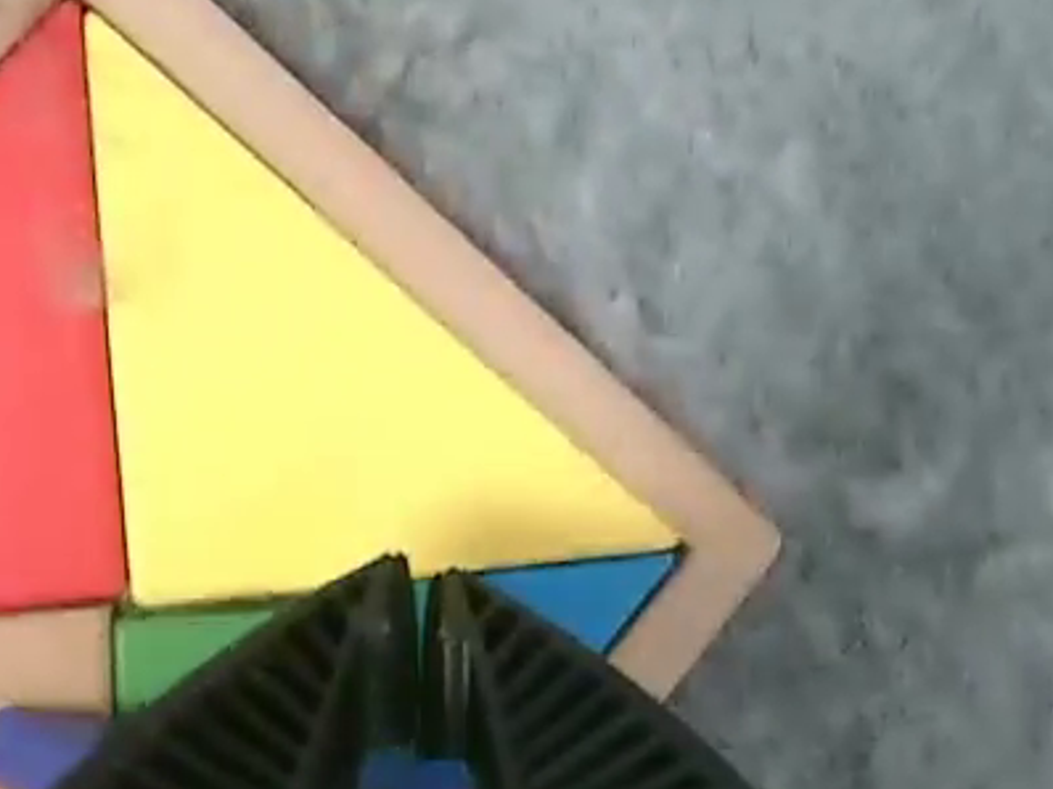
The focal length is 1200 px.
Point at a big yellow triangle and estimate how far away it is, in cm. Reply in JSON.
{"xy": [310, 430], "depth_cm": 14.9}
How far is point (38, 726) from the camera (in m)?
0.140
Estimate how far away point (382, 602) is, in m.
0.119
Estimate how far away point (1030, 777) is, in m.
0.181
